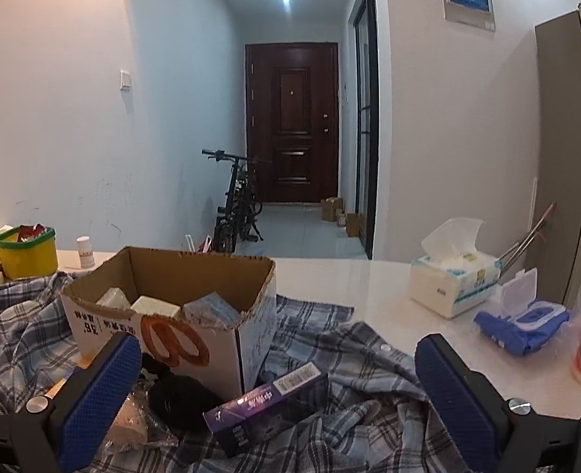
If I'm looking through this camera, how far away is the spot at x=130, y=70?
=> 1.29m.
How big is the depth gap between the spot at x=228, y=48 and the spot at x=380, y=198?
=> 1.20m.
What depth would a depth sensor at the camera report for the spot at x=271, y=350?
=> 0.34m.
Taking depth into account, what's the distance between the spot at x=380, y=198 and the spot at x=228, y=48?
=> 2.43m.
